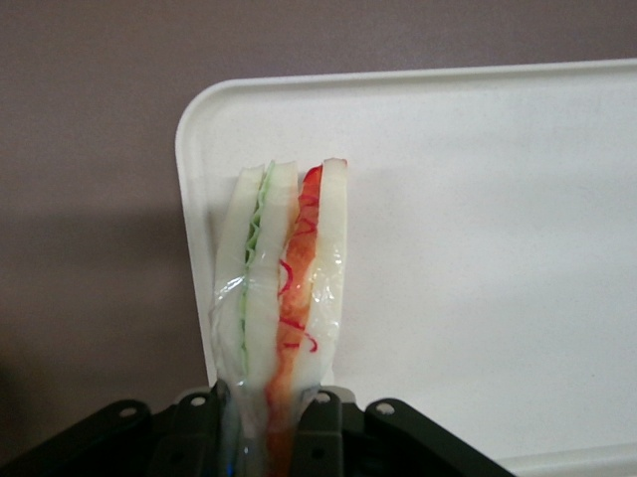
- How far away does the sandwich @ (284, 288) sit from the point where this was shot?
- about 5.0 in
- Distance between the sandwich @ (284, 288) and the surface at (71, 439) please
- about 2.7 in
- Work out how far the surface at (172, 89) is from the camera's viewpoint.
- about 7.9 in
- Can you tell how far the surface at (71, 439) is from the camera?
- about 3.6 in
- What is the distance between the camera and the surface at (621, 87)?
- about 8.5 in
